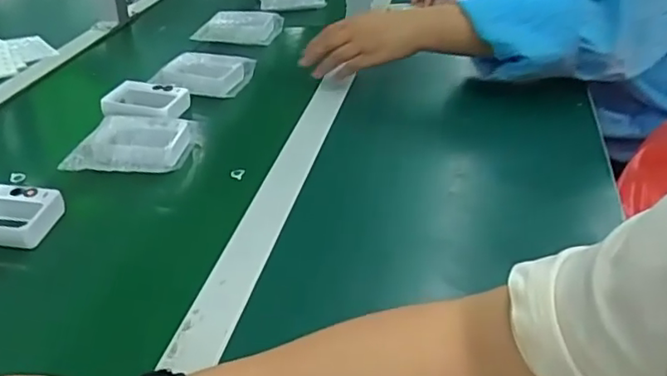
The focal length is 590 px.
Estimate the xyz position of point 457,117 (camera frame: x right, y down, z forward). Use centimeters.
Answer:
(14.8, -8.6, 73.3)

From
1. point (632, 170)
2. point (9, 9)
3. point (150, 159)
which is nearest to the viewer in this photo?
point (150, 159)

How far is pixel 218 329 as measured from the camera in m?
0.442

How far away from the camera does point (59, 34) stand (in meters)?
1.343

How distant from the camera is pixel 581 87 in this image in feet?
2.468

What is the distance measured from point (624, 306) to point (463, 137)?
454mm

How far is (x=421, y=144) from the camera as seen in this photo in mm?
703

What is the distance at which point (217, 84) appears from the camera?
754 mm

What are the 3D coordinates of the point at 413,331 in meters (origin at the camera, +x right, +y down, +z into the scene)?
(0.047, 0.086, 0.367)

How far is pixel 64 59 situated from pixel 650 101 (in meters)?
0.873

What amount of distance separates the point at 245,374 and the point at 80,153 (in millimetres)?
358

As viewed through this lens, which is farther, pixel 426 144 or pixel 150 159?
pixel 426 144

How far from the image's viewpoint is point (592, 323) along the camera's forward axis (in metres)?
0.295

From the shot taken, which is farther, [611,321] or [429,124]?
[429,124]

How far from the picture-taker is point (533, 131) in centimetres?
72.9

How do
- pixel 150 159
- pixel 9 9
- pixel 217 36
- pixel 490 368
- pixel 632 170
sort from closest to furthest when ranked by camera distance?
pixel 490 368, pixel 150 159, pixel 632 170, pixel 217 36, pixel 9 9

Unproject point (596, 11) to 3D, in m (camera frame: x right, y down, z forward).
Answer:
(0.298, -0.202, 0.703)

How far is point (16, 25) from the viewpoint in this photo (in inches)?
50.94

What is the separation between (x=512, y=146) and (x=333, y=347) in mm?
436

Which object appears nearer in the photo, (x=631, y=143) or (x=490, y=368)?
(x=490, y=368)

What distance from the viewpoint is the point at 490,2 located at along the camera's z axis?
27.77 inches

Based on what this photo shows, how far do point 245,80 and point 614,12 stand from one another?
1.478ft

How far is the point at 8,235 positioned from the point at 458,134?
49.9 centimetres
